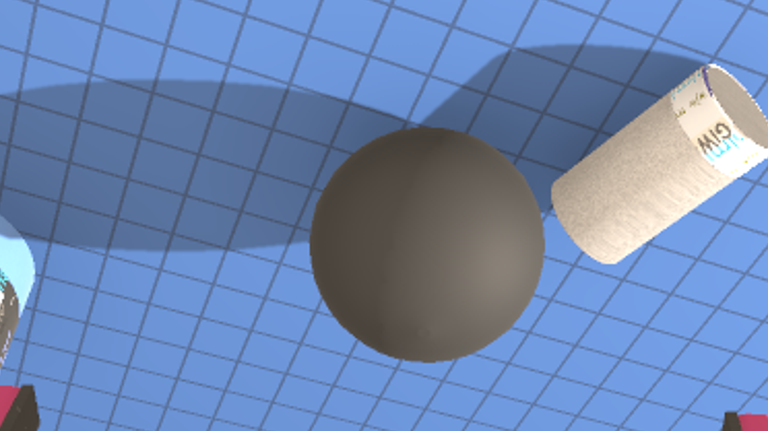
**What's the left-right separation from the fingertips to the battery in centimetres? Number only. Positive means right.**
+5.8

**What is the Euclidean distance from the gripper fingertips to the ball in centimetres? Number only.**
8.1

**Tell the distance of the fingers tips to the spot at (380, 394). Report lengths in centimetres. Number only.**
19.2

